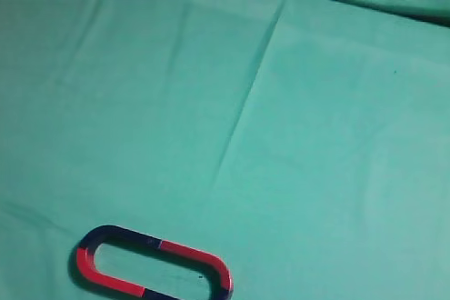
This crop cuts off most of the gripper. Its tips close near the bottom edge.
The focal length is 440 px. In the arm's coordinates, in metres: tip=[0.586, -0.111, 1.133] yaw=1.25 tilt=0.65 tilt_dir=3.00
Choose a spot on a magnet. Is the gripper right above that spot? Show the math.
Magnet: at (216, 273)
Going straight down, the gripper lands at: (256, 298)
Gap right in the image: about -0.043 m
Gap up in the image: about 0.027 m
Image right, in the arm's axes = (cos(yaw), sin(yaw)) = (cos(1.25), sin(1.25)) = (0.315, 0.949)
Image up, in the arm's axes = (-sin(yaw), cos(yaw)) = (-0.949, 0.315)
Move = gap right * image right + gap up * image up = -0.043 * (0.315, 0.949) + 0.027 * (-0.949, 0.315) = (-0.039, -0.032) m
Target = tip + move = (0.586, -0.111) + (-0.039, -0.032) = (0.547, -0.143) m
Length of the move = sqrt((-0.039)^2 + (-0.032)^2) = 0.050 m
Lined up (within 0.02 m)? 0.050 >= 0.02, so no
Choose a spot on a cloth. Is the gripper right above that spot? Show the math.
Cloth: at (246, 109)
Going straight down, the gripper lands at: (256, 298)
Gap right in the image: about -0.007 m
Gap up in the image: about 0.223 m
Image right, in the arm's axes = (cos(yaw), sin(yaw)) = (cos(1.25), sin(1.25)) = (0.315, 0.949)
Image up, in the arm's axes = (-sin(yaw), cos(yaw)) = (-0.949, 0.315)
Move = gap right * image right + gap up * image up = -0.007 * (0.315, 0.949) + 0.223 * (-0.949, 0.315) = (-0.214, 0.064) m
Target = tip + move = (0.586, -0.111) + (-0.214, 0.064) = (0.372, -0.047) m
Length of the move = sqrt((-0.214)^2 + 0.064^2) = 0.223 m
Lined up (within 0.02 m)? 0.223 >= 0.02, so no
